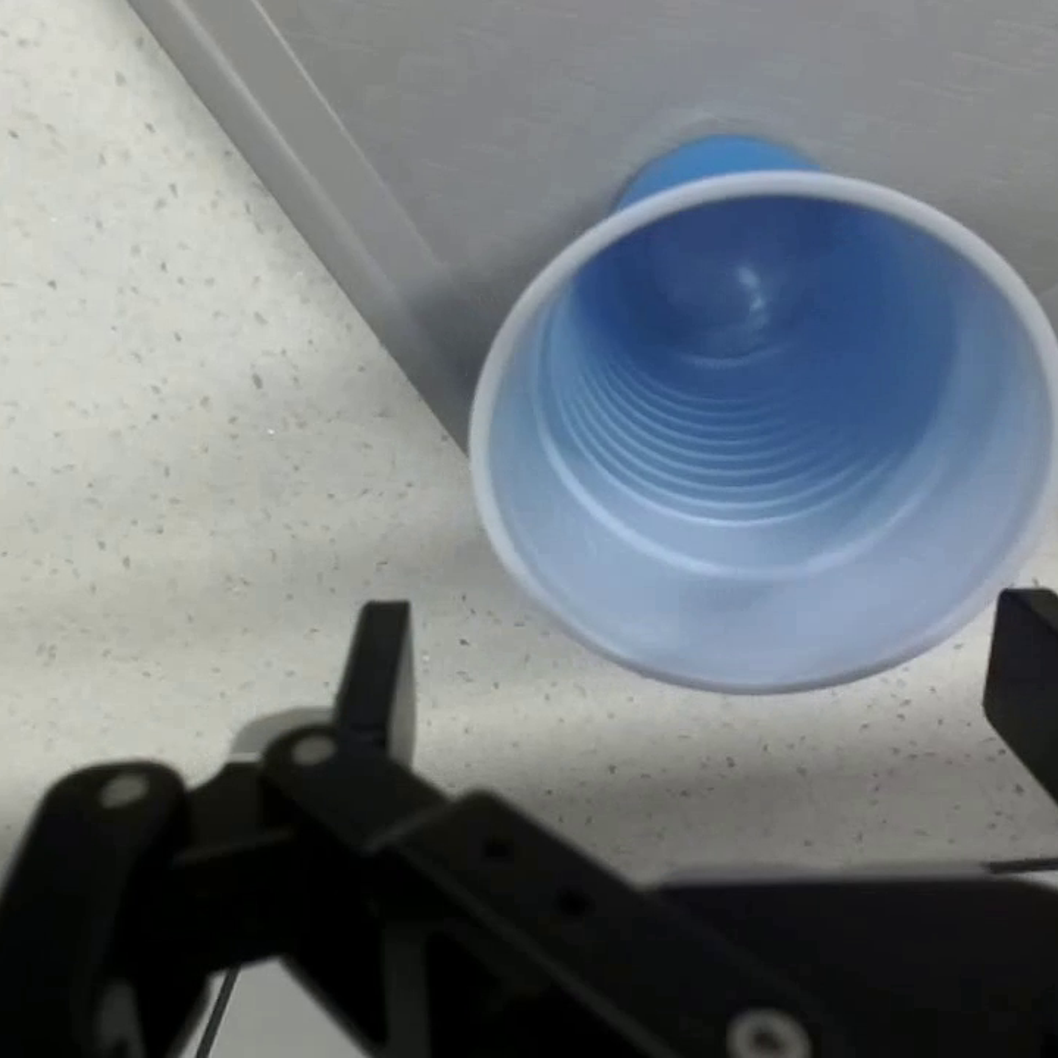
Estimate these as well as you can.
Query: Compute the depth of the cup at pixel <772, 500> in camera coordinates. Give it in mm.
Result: Its depth is about 233 mm.
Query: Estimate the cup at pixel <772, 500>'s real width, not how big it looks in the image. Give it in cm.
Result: 9.2 cm, roughly.
